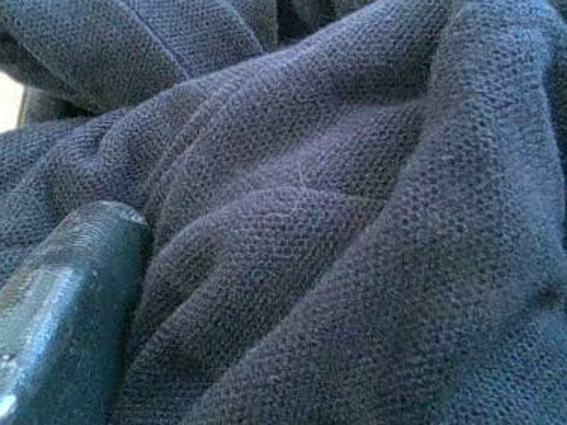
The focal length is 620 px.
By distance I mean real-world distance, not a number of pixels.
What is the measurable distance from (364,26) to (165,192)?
0.041 meters

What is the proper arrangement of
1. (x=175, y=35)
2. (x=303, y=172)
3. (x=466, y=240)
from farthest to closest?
(x=175, y=35)
(x=303, y=172)
(x=466, y=240)

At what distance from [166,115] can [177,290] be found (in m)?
0.036

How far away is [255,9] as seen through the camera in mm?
131

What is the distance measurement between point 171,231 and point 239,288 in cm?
2.3

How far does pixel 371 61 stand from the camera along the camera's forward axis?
0.281 ft

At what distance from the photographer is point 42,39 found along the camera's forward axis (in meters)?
0.111

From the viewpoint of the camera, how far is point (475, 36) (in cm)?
6.7

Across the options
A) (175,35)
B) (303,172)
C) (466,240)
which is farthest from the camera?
(175,35)

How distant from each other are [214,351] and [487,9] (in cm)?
5.2

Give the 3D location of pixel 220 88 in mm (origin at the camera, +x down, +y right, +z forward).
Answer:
(-21, -11, 102)

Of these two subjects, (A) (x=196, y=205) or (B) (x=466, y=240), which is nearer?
(B) (x=466, y=240)

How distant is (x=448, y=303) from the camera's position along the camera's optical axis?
0.196 feet

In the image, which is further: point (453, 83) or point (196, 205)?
point (196, 205)

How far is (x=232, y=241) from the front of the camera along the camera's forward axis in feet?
0.255

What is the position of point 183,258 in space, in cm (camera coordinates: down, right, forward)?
(0.6, -1.4, 8.4)

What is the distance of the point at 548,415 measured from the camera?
0.203ft

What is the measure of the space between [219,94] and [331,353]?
53 mm

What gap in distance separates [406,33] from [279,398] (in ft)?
0.167

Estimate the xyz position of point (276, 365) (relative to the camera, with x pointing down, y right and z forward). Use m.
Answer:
(0.016, -0.001, 0.066)

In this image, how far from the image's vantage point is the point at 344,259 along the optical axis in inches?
2.63

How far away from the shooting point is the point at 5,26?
11.0 centimetres

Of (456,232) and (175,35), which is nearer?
(456,232)
